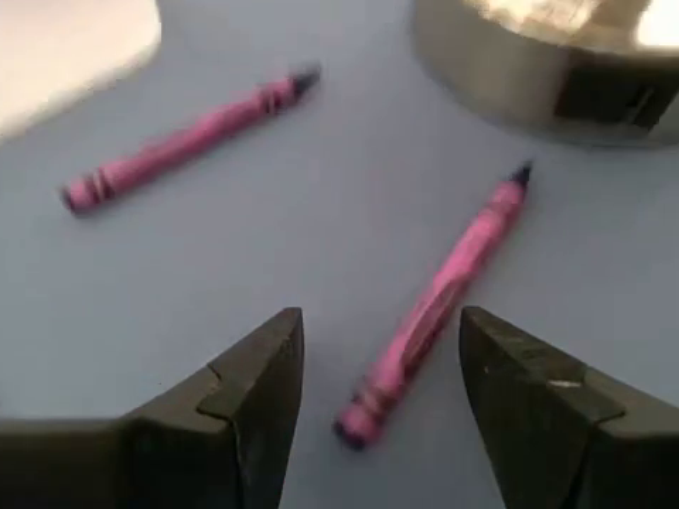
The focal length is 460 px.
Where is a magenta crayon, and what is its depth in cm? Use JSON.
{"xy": [123, 174], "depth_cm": 14.2}
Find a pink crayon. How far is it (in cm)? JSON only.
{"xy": [381, 390], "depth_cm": 10.6}
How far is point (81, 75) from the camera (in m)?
0.169
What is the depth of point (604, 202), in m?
0.131
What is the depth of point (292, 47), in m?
0.173
